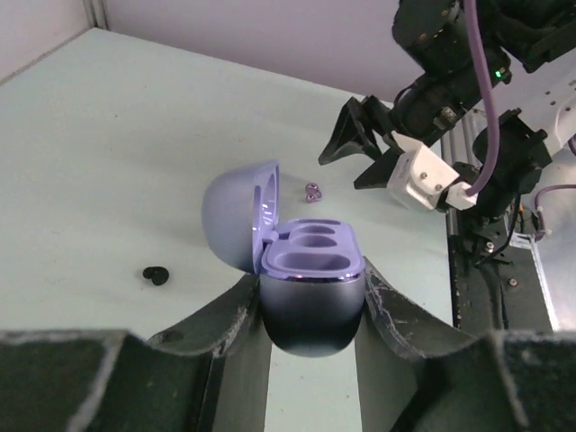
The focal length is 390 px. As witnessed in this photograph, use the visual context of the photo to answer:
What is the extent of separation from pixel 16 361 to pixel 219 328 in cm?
5.0

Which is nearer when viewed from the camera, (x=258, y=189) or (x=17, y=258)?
(x=258, y=189)

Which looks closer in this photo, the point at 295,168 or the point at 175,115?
the point at 295,168

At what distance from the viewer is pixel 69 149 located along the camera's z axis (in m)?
0.553

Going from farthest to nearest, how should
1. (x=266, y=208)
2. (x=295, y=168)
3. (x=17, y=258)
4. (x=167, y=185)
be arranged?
(x=295, y=168) → (x=167, y=185) → (x=17, y=258) → (x=266, y=208)

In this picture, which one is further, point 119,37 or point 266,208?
point 119,37

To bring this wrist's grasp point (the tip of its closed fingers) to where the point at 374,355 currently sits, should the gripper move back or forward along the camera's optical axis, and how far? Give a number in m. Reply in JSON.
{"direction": "back", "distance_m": 0.055}

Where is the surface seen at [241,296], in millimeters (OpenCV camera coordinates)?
(-12, 21, 102)

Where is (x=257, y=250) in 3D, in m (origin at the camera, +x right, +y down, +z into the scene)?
(-0.008, 0.009, 0.102)

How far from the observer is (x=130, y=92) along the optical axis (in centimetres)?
66.2

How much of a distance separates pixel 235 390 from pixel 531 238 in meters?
0.588

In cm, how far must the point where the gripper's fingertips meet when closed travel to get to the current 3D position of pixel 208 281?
30.9

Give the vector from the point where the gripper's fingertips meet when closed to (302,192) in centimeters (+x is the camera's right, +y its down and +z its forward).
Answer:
(1.1, -5.3, 40.3)

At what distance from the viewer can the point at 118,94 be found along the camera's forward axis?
0.653 m

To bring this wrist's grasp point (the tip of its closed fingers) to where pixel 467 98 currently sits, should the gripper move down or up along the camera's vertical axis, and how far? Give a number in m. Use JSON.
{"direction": "up", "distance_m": 0.127}

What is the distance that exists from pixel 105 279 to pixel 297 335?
15.22 inches

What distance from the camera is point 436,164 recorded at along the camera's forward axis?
319 millimetres

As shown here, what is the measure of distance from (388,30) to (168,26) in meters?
0.444

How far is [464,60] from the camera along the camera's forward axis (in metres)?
0.310

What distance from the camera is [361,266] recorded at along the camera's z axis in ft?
0.326

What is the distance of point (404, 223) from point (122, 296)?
1.186 ft

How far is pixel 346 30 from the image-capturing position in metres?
0.726

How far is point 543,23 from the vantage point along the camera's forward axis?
295 mm

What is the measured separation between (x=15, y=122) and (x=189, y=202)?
0.946 feet

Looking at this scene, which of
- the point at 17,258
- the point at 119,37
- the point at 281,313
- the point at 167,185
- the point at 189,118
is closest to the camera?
the point at 281,313

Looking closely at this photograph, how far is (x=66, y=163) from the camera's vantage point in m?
0.535

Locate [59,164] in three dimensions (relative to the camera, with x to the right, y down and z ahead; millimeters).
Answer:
(-298, -68, 531)
